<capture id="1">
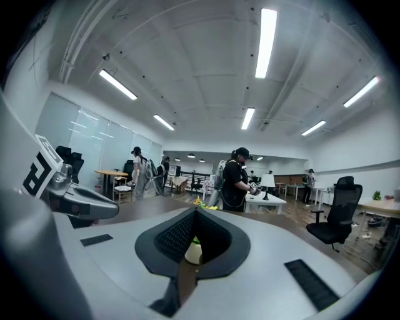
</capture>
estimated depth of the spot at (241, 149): 1.25 m
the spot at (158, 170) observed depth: 3.06 m
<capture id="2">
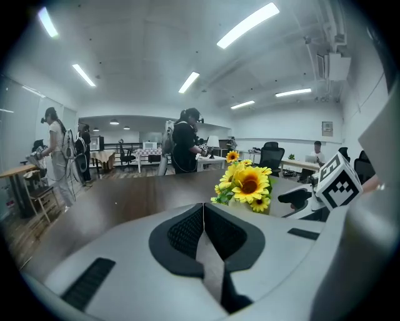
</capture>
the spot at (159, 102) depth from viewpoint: 3.33 m
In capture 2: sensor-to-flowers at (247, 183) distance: 0.21 m
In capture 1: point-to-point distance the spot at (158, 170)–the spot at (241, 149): 2.74 m
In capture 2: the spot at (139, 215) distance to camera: 0.26 m
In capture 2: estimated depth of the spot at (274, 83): 2.29 m
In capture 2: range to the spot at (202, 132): 5.79 m
